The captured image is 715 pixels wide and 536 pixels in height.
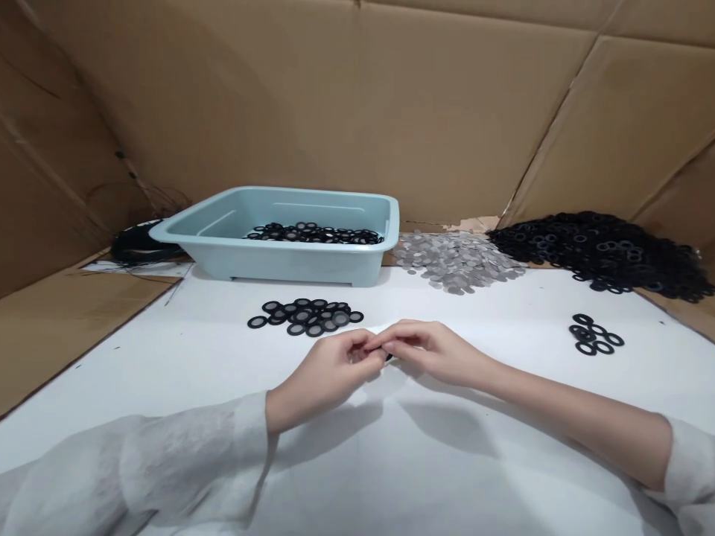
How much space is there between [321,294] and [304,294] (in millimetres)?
26

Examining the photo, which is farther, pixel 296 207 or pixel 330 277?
pixel 296 207

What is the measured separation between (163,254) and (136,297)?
96mm

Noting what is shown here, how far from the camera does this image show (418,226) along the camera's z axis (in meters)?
0.56

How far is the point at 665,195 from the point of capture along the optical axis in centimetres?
44.3

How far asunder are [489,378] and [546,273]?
1.243 feet

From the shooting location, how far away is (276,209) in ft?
1.69

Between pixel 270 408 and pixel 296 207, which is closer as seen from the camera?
pixel 270 408

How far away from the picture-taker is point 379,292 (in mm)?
388

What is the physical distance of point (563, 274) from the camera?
42.4 cm

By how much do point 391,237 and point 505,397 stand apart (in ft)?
0.84

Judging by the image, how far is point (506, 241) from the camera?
49.1 cm

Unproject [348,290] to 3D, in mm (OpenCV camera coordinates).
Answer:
(-12, 48, 392)

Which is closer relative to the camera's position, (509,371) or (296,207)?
(509,371)

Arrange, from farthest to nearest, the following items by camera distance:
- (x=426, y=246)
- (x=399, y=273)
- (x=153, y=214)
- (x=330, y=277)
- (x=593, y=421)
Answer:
(x=153, y=214) → (x=426, y=246) → (x=399, y=273) → (x=330, y=277) → (x=593, y=421)

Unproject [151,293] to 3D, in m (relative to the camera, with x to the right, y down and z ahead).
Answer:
(-0.293, 0.047, 0.394)

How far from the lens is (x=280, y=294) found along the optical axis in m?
0.39

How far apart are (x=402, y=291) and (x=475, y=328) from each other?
131 mm

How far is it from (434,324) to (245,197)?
457 millimetres

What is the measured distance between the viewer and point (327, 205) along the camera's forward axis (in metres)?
0.51

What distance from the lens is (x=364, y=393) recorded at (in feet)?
0.83

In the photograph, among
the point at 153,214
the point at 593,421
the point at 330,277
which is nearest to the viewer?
the point at 593,421

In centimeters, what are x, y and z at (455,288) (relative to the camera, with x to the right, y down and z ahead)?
(16.9, 4.6, 39.3)
